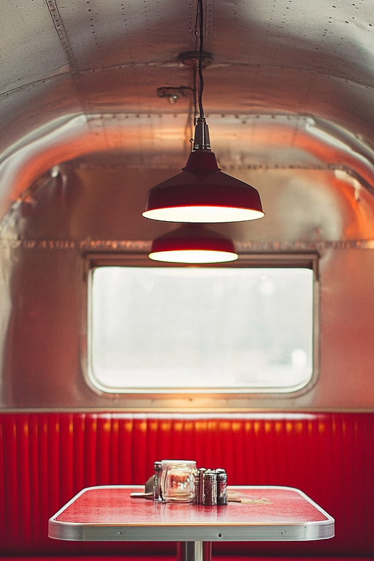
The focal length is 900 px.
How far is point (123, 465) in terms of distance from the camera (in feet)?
15.6

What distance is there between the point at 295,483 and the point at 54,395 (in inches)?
56.7

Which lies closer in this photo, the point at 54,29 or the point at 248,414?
the point at 54,29

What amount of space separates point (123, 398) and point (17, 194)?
4.28ft

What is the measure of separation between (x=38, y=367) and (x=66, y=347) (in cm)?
20

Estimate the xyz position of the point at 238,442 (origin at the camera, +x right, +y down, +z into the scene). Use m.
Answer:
(0.27, 0.87, 4.79)

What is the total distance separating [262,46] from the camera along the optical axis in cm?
409

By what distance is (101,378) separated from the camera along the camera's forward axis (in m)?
5.16

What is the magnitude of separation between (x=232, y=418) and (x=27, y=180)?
5.83ft

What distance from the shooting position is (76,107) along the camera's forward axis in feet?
15.8

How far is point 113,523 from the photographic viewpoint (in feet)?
9.19

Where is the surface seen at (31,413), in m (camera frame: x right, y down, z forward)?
(-0.84, 0.72, 4.84)

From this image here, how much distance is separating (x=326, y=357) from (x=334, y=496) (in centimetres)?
81

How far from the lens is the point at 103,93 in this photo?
463cm

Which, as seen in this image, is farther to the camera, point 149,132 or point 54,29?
point 149,132

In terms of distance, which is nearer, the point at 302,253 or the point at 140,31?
the point at 140,31

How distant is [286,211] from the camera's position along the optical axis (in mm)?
5222

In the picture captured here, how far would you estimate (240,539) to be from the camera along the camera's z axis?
2.82 m

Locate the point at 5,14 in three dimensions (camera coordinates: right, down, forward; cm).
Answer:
(-69, -100, 349)

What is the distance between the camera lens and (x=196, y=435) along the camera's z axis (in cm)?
481

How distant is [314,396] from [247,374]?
0.40 m
